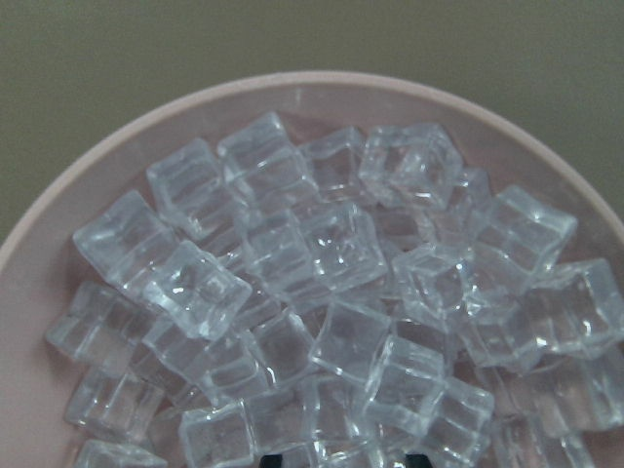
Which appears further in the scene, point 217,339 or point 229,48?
point 229,48

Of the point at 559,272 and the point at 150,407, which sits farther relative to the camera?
the point at 150,407

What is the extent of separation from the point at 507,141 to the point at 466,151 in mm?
15

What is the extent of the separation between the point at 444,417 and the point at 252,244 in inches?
3.58

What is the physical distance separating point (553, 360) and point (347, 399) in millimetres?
70

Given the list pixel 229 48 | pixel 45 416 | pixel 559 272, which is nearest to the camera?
pixel 559 272

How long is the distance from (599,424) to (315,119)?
12.8cm

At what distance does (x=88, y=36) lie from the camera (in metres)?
0.221

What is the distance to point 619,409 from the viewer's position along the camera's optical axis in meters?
0.135

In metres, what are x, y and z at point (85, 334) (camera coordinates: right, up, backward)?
(-0.075, -0.032, -0.149)

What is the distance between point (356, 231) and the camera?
157mm

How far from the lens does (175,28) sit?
221 millimetres

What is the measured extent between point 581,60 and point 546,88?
0.022 m

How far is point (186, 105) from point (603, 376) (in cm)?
14.6

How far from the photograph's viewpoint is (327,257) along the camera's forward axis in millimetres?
156

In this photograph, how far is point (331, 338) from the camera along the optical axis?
15.9 cm

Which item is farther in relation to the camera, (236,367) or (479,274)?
(236,367)

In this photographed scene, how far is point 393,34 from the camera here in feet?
0.728

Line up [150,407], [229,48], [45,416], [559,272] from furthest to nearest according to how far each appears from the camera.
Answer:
[229,48]
[150,407]
[45,416]
[559,272]

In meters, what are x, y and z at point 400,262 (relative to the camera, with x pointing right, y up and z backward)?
(0.031, -0.009, -0.160)

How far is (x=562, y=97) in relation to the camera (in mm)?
222

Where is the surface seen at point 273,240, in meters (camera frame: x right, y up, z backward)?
(-0.013, -0.001, -0.154)

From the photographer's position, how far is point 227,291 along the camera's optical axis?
150 millimetres
